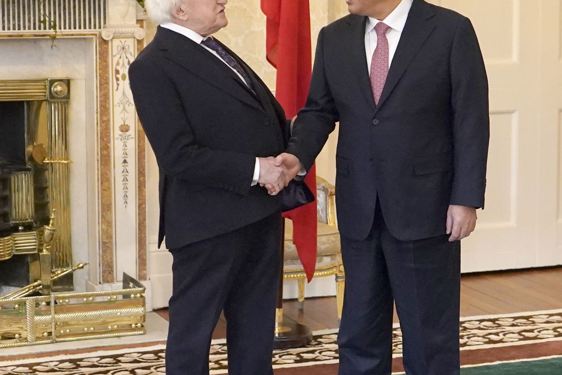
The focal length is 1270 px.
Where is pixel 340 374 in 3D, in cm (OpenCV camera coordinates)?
(18, 55, 375)

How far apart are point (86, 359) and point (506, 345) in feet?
5.48

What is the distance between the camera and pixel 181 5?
11.5 ft

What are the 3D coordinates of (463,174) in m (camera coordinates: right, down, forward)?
(0.51, -0.03, 3.50)

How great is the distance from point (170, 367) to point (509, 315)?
2431 mm

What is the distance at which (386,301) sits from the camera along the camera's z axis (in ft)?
12.2

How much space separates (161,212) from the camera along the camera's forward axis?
3.69 metres

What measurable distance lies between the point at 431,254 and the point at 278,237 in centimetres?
47

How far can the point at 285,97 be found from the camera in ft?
16.6

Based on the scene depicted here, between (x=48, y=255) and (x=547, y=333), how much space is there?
2.28 metres

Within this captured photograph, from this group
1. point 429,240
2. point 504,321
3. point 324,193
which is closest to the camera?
point 429,240

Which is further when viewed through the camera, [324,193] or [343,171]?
[324,193]

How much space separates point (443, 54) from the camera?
3.54 metres

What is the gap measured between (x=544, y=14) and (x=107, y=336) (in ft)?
9.32

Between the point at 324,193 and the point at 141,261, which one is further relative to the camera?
the point at 141,261

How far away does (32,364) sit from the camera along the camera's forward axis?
16.4ft

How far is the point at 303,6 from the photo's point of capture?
5.14 m

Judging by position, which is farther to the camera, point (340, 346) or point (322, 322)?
point (322, 322)

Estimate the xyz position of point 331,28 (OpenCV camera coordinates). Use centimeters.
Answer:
(15, -47, 374)

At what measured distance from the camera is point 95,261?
236 inches

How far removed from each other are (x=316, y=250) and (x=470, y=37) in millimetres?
1721

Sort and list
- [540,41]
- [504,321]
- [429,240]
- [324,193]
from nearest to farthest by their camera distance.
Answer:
[429,240] < [324,193] < [504,321] < [540,41]

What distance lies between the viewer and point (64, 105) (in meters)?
5.89
